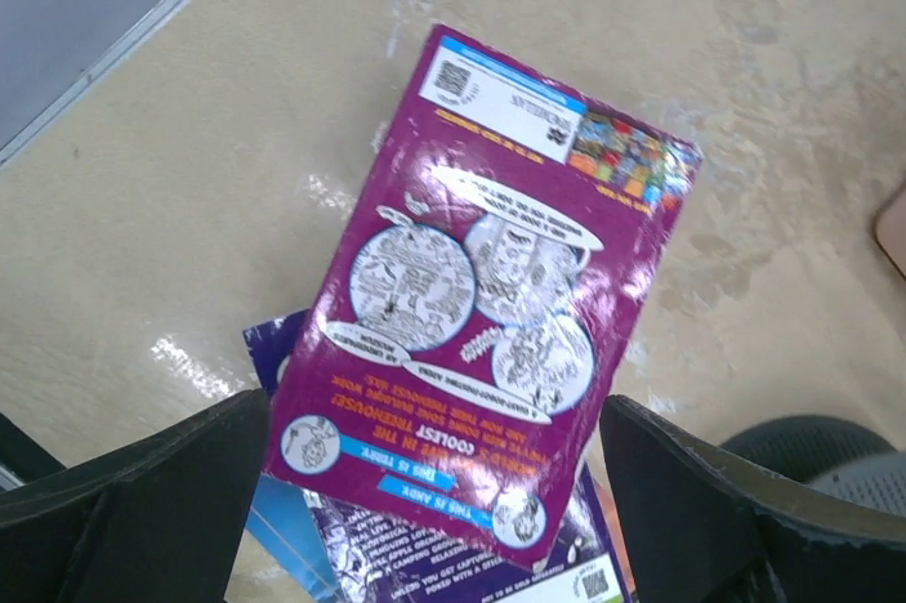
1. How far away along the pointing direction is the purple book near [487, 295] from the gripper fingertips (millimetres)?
80
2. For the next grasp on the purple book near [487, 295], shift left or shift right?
right
